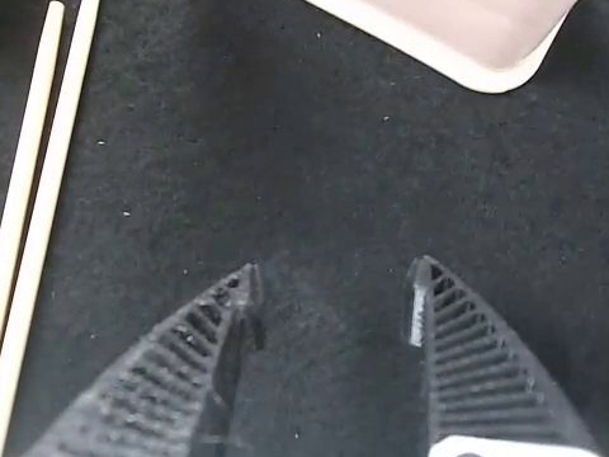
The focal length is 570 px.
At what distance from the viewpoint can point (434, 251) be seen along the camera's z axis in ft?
0.57

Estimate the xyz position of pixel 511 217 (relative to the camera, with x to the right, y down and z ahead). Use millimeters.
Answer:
(64, -3, 178)

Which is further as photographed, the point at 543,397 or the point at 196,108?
the point at 196,108

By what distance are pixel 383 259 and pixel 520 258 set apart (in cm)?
4.2

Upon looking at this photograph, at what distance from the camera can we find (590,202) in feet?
0.59

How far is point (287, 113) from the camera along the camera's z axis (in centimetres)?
18.5

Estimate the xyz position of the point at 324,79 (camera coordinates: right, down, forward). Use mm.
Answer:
(6, -49, 188)

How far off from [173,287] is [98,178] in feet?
0.14

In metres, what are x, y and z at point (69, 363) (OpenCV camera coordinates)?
(-0.067, 0.038, 0.166)

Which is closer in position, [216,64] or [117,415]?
[117,415]

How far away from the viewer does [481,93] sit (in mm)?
188

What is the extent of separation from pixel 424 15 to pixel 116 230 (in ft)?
0.38

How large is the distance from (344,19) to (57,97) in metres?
0.10

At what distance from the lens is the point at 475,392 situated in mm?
93

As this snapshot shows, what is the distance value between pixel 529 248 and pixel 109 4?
0.16m

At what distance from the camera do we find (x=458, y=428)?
0.09 meters

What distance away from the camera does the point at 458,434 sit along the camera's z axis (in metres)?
0.09

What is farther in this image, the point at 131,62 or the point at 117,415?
the point at 131,62

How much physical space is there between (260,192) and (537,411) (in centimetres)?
10.9

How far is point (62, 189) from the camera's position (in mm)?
178

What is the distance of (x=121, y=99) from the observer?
0.18 metres
